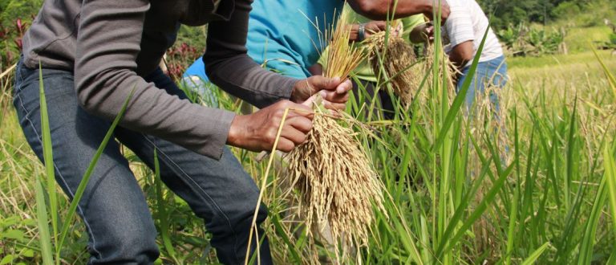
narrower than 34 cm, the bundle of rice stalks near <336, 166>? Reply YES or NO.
YES
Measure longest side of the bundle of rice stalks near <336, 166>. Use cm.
46 cm
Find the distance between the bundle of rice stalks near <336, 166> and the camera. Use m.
2.03 m
